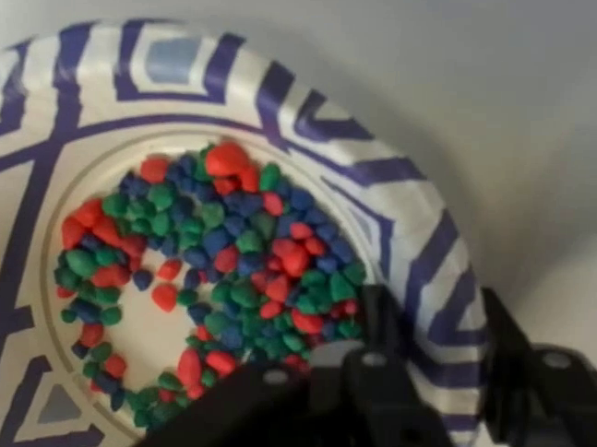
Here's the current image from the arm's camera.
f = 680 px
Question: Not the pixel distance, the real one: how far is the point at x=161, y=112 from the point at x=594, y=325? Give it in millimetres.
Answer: Around 119 mm

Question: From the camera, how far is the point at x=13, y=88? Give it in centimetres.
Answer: Around 14.7 cm

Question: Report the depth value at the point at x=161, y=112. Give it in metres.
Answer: Around 0.161 m

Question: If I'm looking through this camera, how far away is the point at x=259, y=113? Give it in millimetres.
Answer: Around 138 mm

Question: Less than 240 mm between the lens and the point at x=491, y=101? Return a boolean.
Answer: True

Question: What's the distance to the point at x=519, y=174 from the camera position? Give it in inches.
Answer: Around 6.4 in

